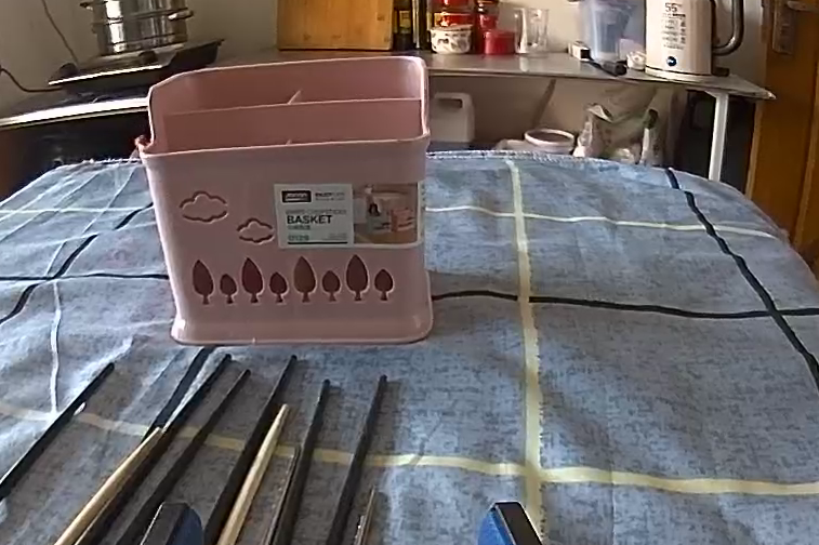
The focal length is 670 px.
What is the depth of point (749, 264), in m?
0.401
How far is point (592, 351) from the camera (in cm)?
32.2
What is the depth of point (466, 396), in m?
0.302
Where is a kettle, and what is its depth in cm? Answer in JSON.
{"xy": [678, 4], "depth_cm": 101.9}
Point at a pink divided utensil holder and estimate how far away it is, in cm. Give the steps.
Location: (282, 171)
Endpoints: (154, 203), (421, 198)
Apparent size = √((421 − 154)² + (203 − 198)²) = 267 px
Physical size ≈ 13.7 cm
Depth = focal length × physical size ÷ apparent size = 670 × 13.7 ÷ 267 = 34.4 cm
